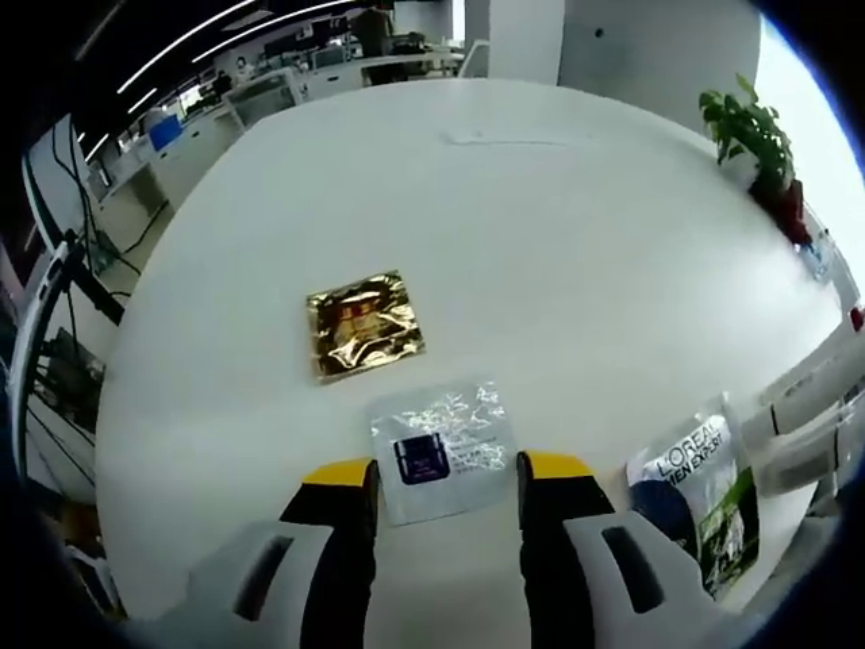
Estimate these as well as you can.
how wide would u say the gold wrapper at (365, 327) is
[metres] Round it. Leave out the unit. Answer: 0.06
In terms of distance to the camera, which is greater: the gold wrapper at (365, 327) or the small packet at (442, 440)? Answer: gold wrapper
